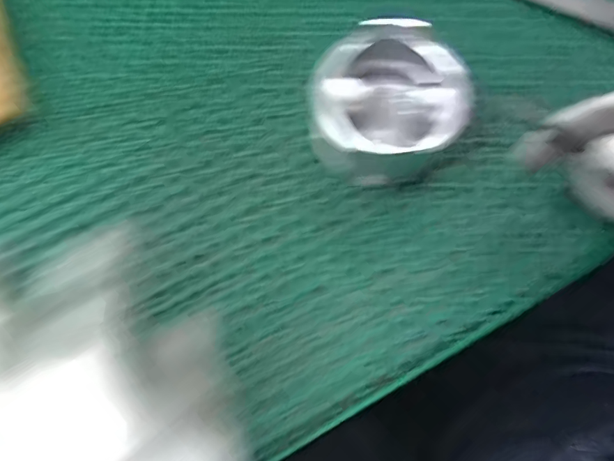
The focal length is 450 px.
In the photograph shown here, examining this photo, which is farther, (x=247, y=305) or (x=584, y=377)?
(x=584, y=377)

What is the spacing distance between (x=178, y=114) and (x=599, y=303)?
424 mm

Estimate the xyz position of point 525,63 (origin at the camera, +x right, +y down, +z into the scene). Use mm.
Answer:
(147, -112, 301)

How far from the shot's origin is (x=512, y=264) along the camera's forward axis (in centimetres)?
26.7

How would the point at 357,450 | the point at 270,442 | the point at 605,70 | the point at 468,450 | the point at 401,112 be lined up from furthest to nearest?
the point at 357,450 → the point at 468,450 → the point at 605,70 → the point at 401,112 → the point at 270,442

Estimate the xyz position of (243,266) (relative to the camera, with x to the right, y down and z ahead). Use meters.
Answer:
(-0.038, 0.022, 0.276)

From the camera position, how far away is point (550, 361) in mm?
417

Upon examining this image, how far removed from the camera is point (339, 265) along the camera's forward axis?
0.889 feet

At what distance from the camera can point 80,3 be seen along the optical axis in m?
0.325

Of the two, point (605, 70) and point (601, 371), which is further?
point (601, 371)

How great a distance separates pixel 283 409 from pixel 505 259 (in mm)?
156

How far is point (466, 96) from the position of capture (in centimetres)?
25.3

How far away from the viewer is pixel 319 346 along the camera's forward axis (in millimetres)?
259

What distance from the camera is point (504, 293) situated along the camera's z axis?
0.859 feet

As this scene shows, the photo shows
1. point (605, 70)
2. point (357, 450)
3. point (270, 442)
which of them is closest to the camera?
point (270, 442)

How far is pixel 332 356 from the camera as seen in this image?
25.6cm

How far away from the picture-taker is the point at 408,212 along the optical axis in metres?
0.279

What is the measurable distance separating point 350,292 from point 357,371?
0.146 feet

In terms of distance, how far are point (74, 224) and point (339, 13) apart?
0.725 feet

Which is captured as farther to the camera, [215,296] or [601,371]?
[601,371]

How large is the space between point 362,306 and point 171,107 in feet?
0.587

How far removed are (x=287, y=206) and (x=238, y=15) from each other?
14.4 cm

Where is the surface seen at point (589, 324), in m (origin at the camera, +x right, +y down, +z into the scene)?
(0.275, 0.092, 0.431)
